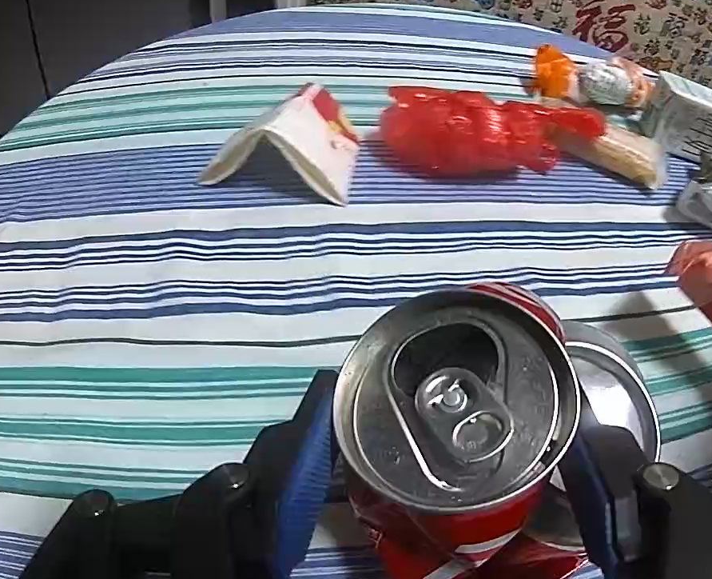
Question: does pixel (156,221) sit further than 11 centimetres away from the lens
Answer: Yes

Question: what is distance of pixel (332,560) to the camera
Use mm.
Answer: 130

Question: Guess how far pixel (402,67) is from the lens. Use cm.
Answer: 31.7

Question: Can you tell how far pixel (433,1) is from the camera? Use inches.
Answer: 29.1

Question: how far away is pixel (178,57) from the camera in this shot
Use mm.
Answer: 313

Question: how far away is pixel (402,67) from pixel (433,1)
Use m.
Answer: 0.552

